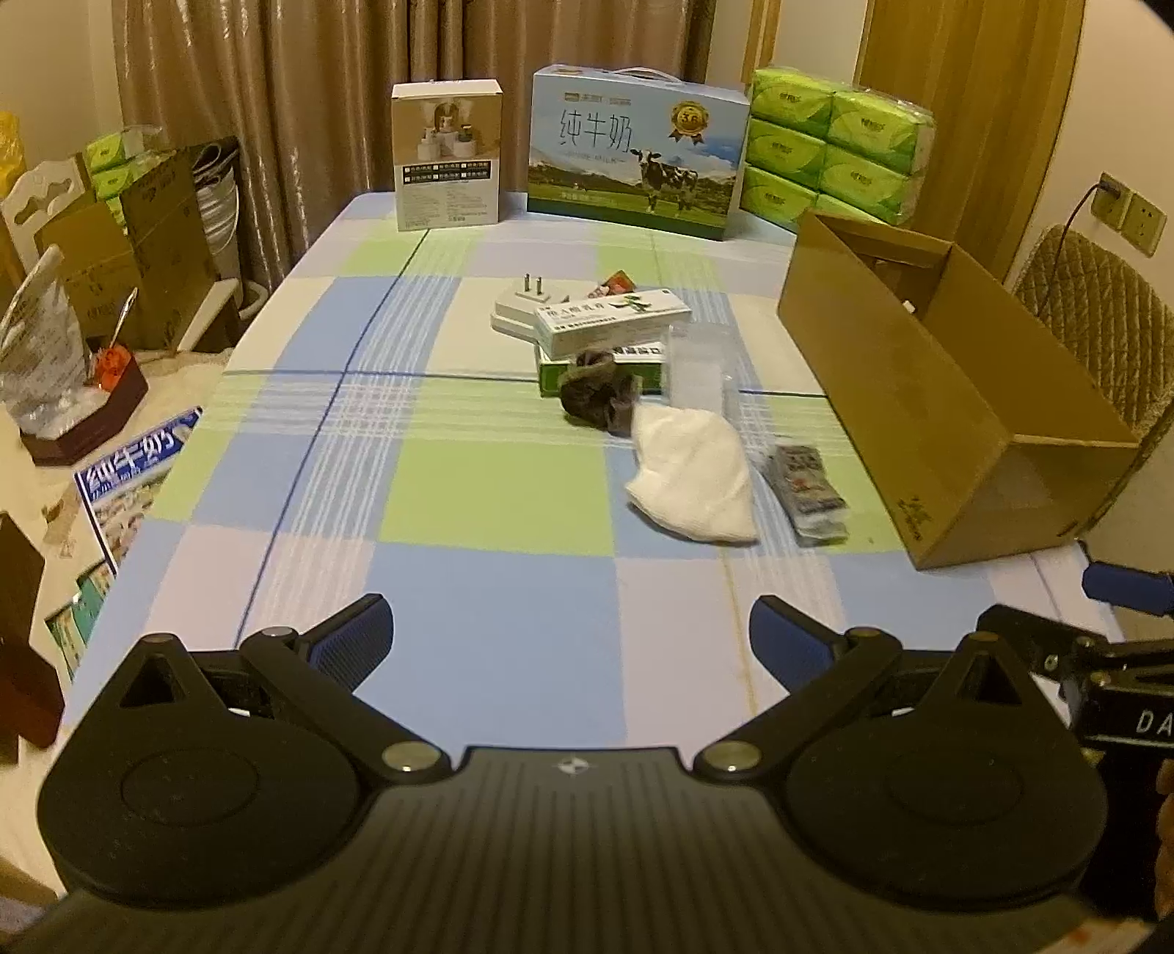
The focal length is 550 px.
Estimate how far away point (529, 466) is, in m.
0.378
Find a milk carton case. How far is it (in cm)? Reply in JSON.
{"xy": [633, 147], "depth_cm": 60.4}
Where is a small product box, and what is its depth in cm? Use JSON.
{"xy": [446, 127], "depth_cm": 54.3}
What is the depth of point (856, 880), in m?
0.037
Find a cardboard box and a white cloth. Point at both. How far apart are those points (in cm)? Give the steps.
Cardboard box: pixel (988, 442), depth ≈ 25.7 cm
White cloth: pixel (690, 485), depth ≈ 33.6 cm
Gap in the image plane ≈ 17.5 cm
Depth gap = 33.6 - 25.7 = 7.9 cm
Straight-line distance = √(gap in the image plane² + depth gap²) = √(17.5² + 7.9²) = 19.2 cm
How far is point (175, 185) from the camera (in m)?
0.896
